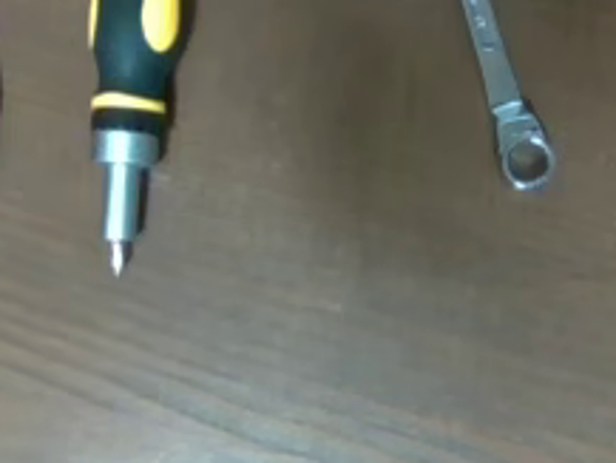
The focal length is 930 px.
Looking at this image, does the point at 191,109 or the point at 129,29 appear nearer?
the point at 129,29

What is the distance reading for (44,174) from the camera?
0.33m

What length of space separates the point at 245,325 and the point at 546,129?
12.4 cm

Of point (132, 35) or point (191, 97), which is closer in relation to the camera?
point (132, 35)

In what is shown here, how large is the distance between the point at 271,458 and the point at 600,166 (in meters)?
0.15

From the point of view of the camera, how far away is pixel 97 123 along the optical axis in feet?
1.00

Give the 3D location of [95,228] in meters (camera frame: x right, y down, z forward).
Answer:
(-0.073, -0.001, 0.322)

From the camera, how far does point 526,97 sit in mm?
319

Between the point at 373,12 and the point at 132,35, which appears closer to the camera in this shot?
the point at 132,35

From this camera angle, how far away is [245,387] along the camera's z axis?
1.029 ft

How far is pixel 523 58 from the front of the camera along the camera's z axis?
1.053ft

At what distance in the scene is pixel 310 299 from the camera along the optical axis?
1.036 feet

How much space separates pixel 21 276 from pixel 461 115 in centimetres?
16.2

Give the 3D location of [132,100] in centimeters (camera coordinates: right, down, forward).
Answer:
(-5.7, -4.3, 30.3)

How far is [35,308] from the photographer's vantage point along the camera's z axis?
32.1 cm

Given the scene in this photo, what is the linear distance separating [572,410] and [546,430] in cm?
1.1

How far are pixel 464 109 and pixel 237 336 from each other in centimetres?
11.1

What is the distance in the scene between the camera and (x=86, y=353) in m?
0.32

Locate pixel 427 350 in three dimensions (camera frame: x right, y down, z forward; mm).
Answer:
(40, 40, 312)

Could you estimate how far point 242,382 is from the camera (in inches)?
12.36

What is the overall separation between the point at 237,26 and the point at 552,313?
0.487ft
